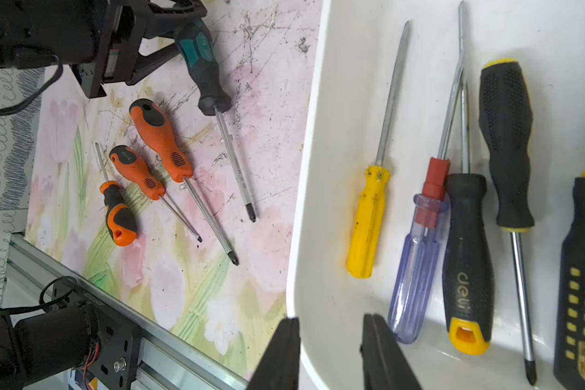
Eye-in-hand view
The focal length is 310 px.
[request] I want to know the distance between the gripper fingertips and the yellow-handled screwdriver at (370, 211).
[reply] about 4.4 in
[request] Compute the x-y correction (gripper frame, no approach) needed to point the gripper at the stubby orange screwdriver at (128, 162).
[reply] 8.6 in to the left; 2.8 in down
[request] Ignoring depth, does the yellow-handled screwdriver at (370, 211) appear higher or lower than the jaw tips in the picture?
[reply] higher
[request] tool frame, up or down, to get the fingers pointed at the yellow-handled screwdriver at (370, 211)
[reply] down
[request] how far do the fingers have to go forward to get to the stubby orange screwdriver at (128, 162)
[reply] about 9.3 in
